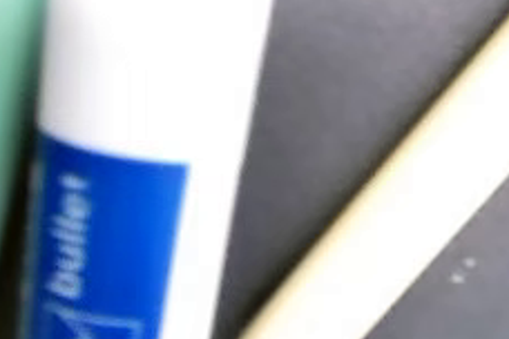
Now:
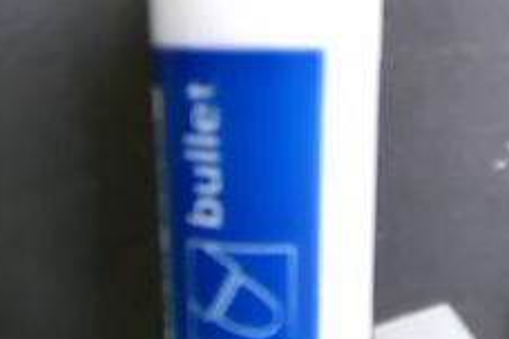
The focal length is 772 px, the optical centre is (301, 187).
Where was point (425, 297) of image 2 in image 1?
out of view
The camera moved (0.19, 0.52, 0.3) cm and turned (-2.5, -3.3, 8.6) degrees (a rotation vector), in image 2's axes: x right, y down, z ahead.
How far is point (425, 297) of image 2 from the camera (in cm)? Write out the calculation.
Same point in image 1: out of view, so can't triangulate
Estimated depth ≈ 8.4 cm
